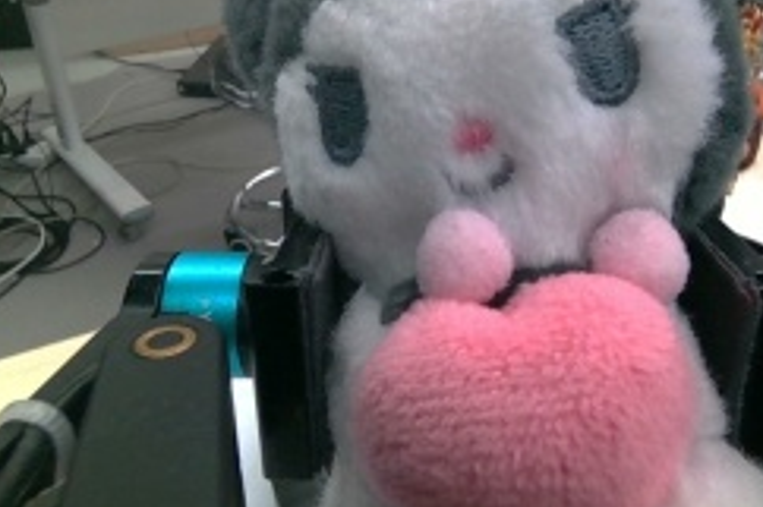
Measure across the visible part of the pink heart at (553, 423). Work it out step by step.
Real size: about 3.2 cm
Endpoints: (354, 423), (692, 423)
Size in pixels = 692 - 354 = 338 px
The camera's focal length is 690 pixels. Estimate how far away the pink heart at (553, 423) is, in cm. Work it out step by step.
Distance from the camera = focal length * real size / size in pixels = 690 * 3.2 / 338 = 6.5 cm
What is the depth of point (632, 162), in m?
0.079
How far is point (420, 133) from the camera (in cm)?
7.7
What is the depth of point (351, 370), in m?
0.081
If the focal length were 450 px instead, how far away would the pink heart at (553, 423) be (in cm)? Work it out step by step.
Distance from the camera = focal length * real size / size in pixels = 450 * 3.2 / 338 = 4.3 cm
